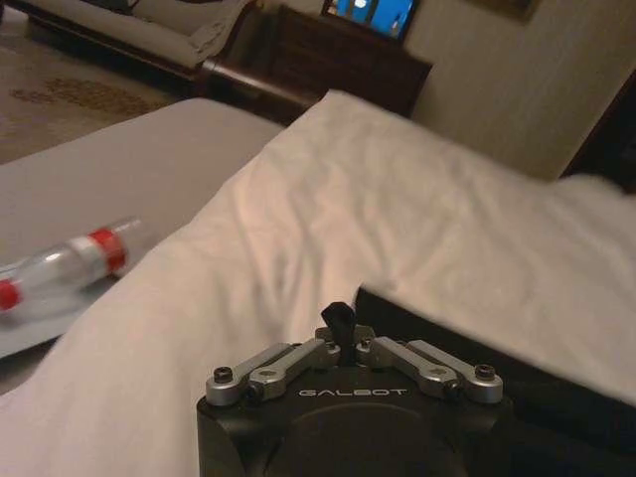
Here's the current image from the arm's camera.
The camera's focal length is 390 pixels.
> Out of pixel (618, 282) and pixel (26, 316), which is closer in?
pixel (26, 316)
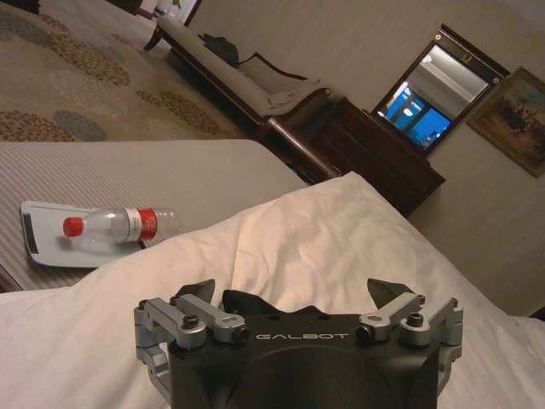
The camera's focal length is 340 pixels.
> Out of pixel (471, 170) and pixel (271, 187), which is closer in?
pixel (271, 187)
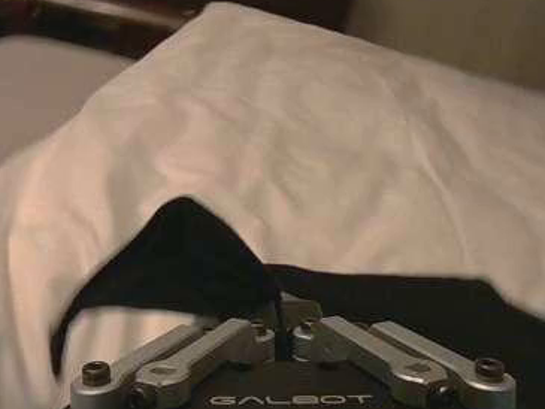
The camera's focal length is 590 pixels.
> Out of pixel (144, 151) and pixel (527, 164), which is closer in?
pixel (144, 151)
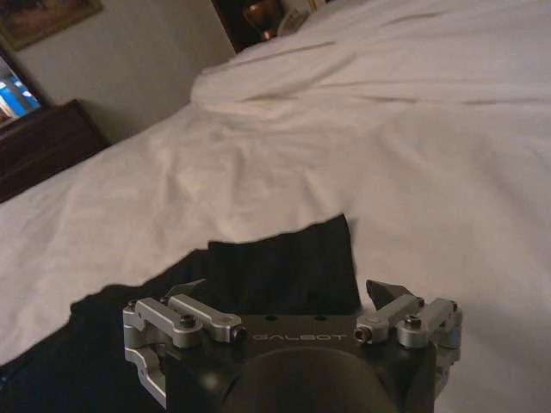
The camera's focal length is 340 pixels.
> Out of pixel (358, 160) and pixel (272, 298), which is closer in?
pixel (272, 298)
